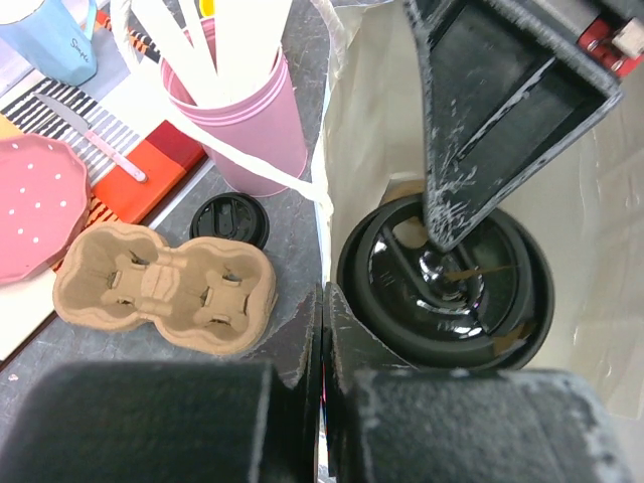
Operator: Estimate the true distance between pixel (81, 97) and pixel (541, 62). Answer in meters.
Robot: Close to 0.587 m.
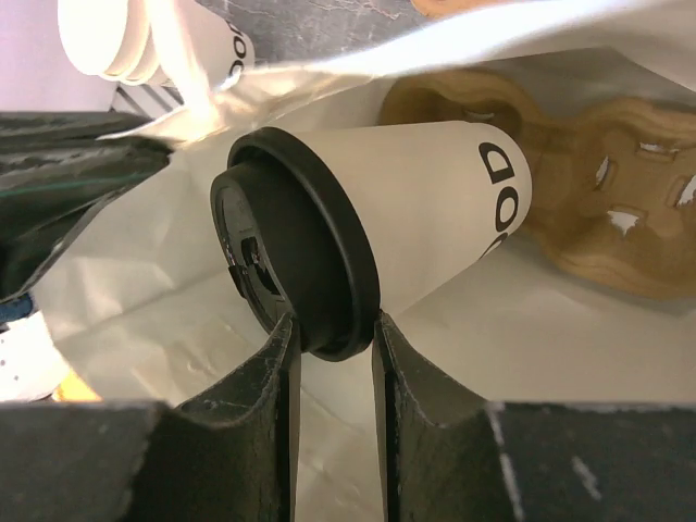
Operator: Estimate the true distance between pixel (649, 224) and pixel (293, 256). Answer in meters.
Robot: Close to 0.216 m.
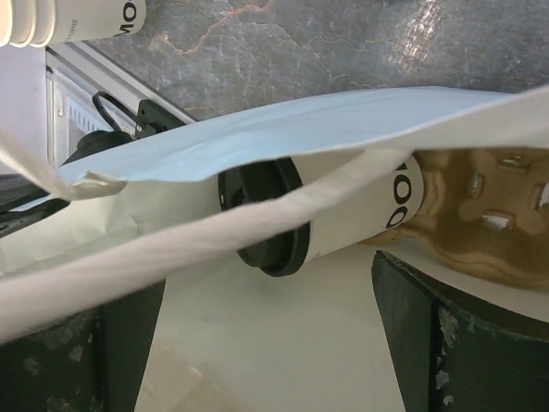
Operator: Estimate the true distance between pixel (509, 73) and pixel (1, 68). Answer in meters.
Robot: Close to 0.606 m.
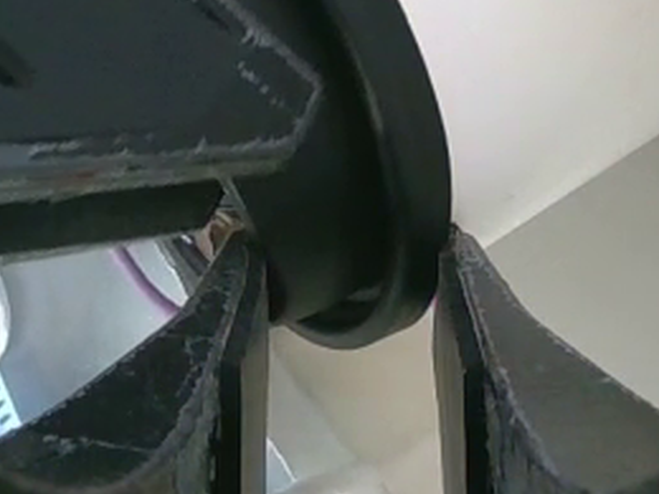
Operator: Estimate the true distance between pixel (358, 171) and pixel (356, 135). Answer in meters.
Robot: Close to 0.005 m.
